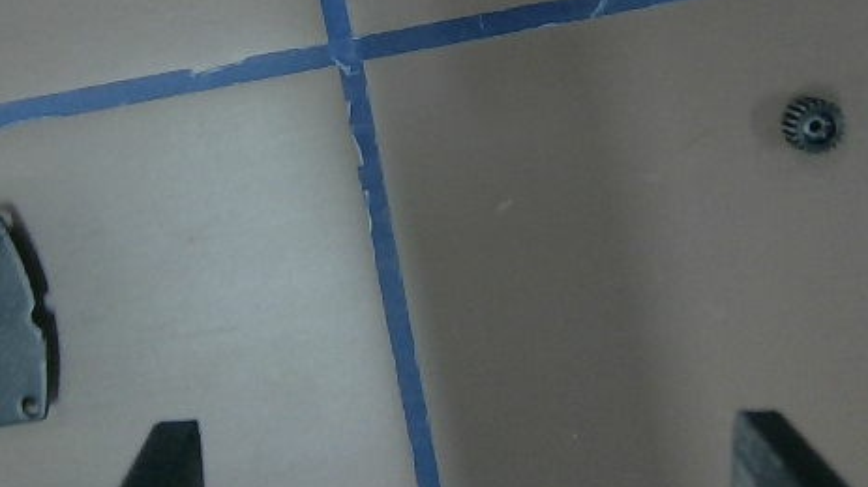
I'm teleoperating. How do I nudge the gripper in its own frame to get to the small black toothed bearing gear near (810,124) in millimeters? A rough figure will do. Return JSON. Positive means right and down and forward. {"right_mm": 153, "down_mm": -36, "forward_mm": 193}
